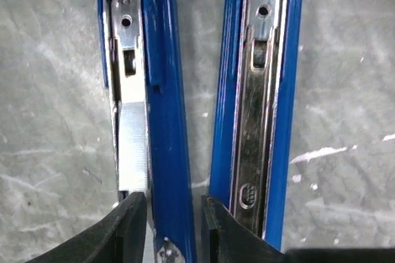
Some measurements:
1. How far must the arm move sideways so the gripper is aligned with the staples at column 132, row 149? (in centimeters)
left: 1.7 centimeters
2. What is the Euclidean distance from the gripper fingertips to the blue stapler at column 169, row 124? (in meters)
0.037 meters
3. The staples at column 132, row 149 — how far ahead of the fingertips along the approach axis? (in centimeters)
1.7 centimeters
